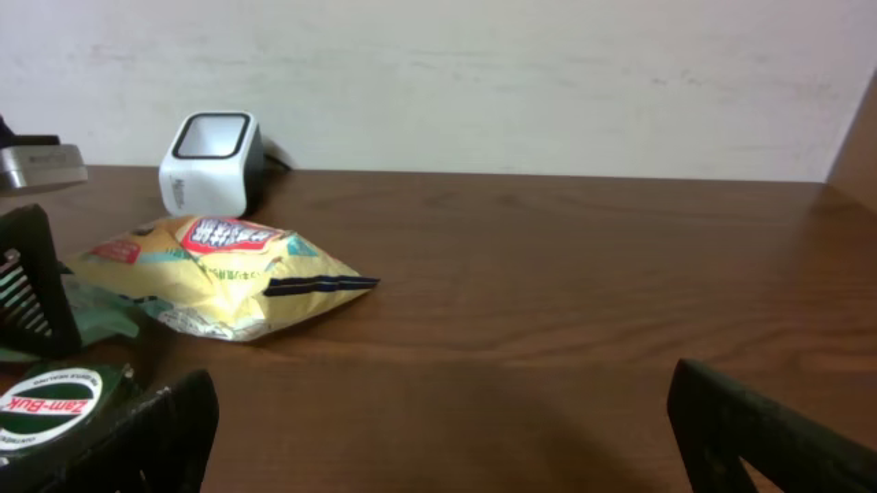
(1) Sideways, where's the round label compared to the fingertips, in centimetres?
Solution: Maybe 22.5 centimetres to the left.
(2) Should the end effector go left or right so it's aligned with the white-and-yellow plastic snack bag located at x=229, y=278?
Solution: My answer: left.
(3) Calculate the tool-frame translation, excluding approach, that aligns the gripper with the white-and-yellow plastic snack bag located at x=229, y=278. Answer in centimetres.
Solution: Move 15.2 centimetres to the left and 8.7 centimetres down.
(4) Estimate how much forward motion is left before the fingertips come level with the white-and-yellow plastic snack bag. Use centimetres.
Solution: Roughly 21.3 centimetres ahead of the tips.
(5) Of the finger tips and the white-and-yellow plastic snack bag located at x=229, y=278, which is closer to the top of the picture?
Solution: The white-and-yellow plastic snack bag located at x=229, y=278 is closer to the top edge than the finger tips.
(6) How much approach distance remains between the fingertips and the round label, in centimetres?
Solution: 12.2 centimetres from the fingertips.
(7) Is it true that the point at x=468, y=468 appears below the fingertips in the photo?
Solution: Yes.
